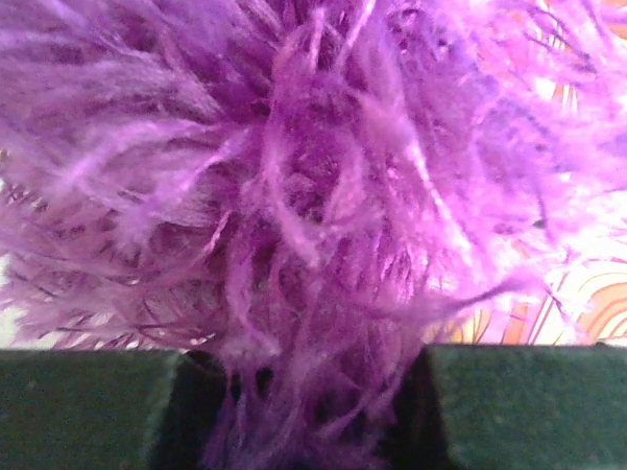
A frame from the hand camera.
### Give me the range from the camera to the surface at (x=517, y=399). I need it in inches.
approximately 1.3 in

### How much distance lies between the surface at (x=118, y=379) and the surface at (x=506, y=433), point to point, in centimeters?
approximately 3.3 cm

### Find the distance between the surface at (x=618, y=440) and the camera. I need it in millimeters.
approximately 30 mm

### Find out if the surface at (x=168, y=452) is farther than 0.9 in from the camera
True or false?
true

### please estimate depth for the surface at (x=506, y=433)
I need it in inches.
approximately 1.3 in

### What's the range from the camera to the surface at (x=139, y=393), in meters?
approximately 0.038 m

